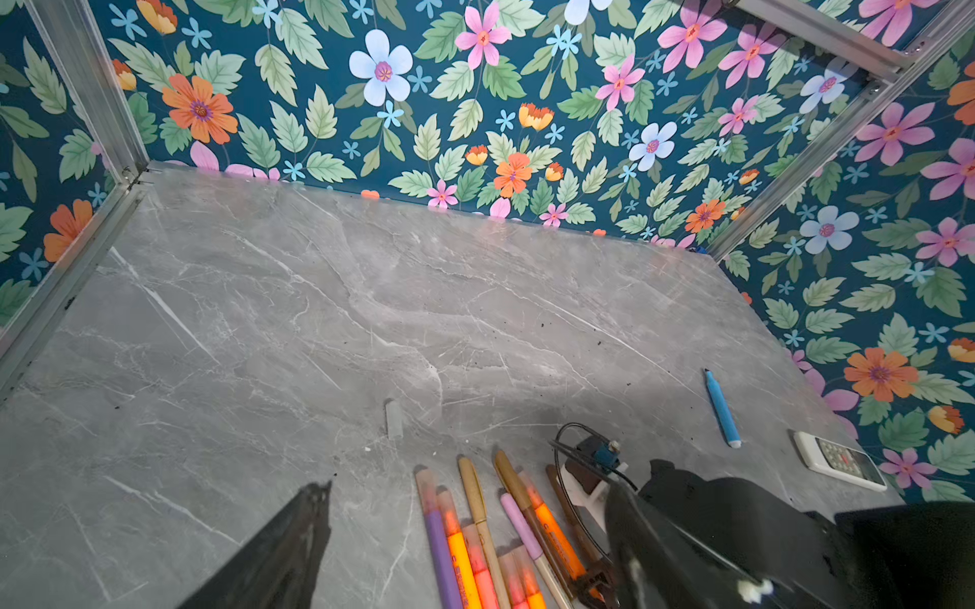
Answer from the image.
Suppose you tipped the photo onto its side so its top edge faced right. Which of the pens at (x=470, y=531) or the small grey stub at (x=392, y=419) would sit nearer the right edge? The small grey stub
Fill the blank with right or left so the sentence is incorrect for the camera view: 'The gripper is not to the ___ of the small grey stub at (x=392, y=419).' Right
